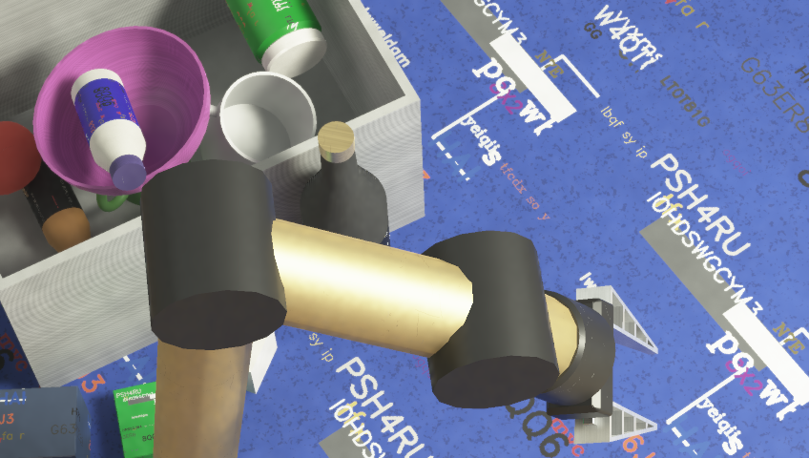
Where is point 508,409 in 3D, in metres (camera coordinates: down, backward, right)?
(0.167, -1.930, 0.096)

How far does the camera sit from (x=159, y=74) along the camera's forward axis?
6.346 feet

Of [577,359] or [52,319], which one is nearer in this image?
[577,359]

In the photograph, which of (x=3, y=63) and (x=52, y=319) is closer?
(x=52, y=319)

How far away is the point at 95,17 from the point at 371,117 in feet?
1.142

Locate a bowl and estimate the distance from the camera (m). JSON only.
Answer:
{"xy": [153, 96], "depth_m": 1.939}

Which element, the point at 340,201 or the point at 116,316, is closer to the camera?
the point at 340,201

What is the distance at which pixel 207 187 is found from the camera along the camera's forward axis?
126.3 centimetres

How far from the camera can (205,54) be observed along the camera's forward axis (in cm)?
211.3

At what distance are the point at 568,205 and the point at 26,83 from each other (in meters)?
0.543

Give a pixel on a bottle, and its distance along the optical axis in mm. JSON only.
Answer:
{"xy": [111, 127], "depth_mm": 1831}

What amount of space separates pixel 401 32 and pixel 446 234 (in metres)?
0.235

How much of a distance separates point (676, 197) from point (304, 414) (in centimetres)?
42.0

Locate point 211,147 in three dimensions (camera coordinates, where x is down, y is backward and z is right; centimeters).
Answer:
(-7.6, -195.5, -18.1)

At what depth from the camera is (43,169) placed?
200.8cm

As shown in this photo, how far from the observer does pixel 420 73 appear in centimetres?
209.9

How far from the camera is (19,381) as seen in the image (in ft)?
6.420

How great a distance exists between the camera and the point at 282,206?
1.872m

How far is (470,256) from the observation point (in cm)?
134.2
